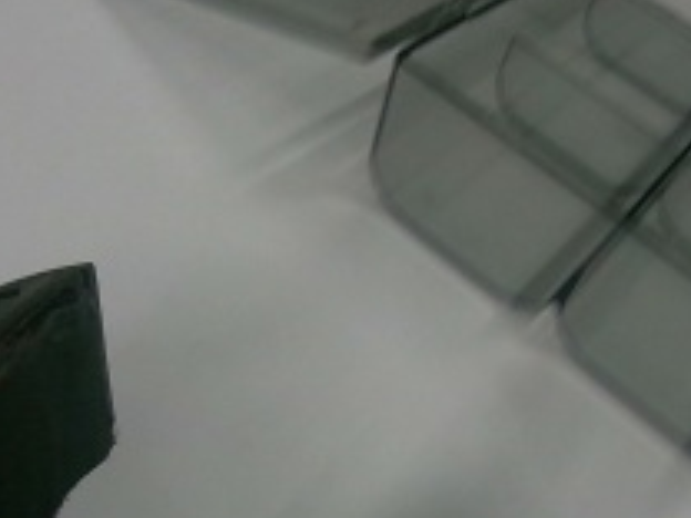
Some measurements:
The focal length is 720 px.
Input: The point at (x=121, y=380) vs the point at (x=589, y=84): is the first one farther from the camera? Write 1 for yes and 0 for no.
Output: 0
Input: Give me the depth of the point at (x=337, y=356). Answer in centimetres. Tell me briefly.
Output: About 16.6 cm.
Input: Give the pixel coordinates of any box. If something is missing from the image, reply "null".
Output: (x=672, y=184)
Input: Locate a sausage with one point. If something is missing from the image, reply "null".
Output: null
